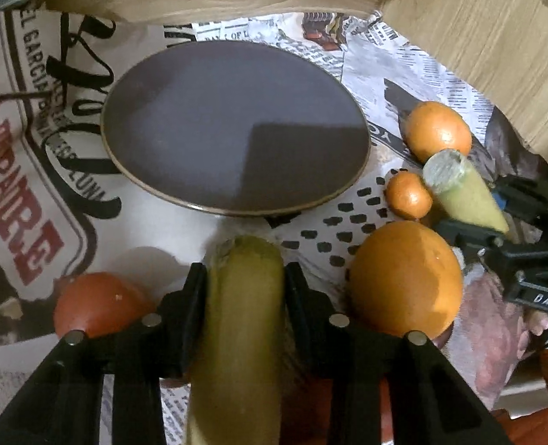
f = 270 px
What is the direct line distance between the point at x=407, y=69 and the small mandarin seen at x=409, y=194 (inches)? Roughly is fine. around 13 inches
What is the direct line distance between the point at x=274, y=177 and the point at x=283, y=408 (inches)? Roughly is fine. around 5 inches
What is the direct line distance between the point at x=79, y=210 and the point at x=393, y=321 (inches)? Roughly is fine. around 7 inches
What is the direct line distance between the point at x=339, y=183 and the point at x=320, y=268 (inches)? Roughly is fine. around 2 inches
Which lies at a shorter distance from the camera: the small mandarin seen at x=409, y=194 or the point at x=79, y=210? the point at x=79, y=210
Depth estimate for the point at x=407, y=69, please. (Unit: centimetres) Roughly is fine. around 34 centimetres
